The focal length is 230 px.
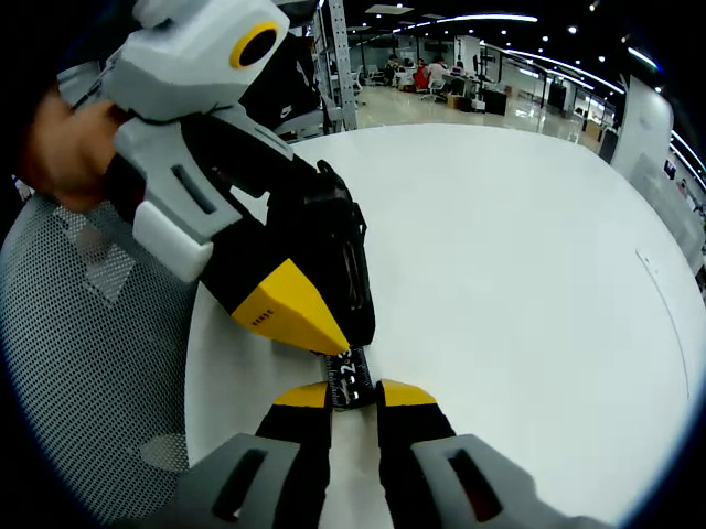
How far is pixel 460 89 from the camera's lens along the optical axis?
2970 mm

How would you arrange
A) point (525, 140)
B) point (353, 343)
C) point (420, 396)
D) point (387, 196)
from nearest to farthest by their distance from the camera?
point (420, 396), point (353, 343), point (387, 196), point (525, 140)

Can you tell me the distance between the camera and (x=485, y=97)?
286.2 centimetres

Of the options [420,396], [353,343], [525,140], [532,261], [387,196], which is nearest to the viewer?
[420,396]

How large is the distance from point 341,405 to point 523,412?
112 millimetres

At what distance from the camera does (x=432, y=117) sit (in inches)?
105.52

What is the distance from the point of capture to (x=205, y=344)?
14.7cm

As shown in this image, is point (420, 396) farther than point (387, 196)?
No

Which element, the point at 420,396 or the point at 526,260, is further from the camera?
the point at 526,260

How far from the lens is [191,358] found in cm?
14.0

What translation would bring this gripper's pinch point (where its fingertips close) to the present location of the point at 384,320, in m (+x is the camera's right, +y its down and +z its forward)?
(0.015, -0.031, 0.024)

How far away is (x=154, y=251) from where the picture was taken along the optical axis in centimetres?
5.6

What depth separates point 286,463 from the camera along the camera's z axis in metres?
0.046

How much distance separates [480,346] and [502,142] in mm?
445

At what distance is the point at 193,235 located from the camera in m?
0.059

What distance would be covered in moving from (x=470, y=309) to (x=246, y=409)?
163 mm

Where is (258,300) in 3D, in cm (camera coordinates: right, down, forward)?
(-3.3, 0.9, 7.4)

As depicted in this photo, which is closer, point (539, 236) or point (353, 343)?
point (353, 343)

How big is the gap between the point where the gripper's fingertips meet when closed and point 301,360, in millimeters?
40

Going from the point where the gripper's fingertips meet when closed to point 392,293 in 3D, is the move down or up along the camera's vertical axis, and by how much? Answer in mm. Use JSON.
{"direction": "up", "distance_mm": 47}

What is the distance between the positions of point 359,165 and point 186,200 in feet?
0.878

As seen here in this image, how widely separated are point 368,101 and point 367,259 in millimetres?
4570

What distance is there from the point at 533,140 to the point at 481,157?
31.0cm

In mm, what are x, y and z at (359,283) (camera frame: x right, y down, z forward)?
(2, 5, 105)

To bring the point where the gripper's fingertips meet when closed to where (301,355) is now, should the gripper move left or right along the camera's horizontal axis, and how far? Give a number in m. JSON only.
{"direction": "left", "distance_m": 0.038}

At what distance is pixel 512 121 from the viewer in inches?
109.22

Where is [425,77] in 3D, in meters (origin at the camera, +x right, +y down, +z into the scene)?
(1.383, -3.887, 3.271)
